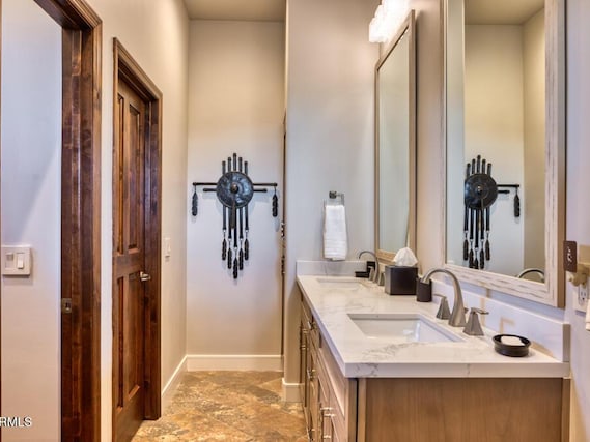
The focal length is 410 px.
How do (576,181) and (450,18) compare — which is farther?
(450,18)

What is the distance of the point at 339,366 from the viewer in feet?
3.88

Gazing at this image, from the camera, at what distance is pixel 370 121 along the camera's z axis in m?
2.92

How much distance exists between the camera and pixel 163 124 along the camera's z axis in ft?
8.64

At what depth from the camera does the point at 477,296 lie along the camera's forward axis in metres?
1.52

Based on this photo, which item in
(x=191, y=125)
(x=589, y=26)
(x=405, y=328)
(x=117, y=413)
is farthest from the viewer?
(x=191, y=125)

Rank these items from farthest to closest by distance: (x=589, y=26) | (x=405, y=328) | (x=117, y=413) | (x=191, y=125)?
(x=191, y=125)
(x=117, y=413)
(x=405, y=328)
(x=589, y=26)

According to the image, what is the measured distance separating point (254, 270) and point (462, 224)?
2.11 meters

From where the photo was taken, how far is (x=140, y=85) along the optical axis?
2.23m

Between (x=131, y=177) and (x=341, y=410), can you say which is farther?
(x=131, y=177)

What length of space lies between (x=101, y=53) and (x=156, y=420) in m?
2.12

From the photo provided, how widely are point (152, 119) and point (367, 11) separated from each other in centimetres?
170

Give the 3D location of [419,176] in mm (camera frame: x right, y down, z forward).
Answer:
(664, -238, 2193)

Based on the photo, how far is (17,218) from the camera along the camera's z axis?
5.17 feet

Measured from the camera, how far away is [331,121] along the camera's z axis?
2900mm

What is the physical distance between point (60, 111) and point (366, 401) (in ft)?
4.85

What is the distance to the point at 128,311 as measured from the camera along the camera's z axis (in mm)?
2256

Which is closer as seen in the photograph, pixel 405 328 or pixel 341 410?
pixel 341 410

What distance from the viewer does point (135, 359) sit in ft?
7.82

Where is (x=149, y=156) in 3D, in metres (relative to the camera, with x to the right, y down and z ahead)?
(-0.88, -0.39, 2.47)

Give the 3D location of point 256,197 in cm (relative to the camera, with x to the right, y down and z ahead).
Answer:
(-33, -20, 347)

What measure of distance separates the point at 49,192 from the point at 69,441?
3.20 ft

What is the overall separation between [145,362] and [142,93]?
1.62m
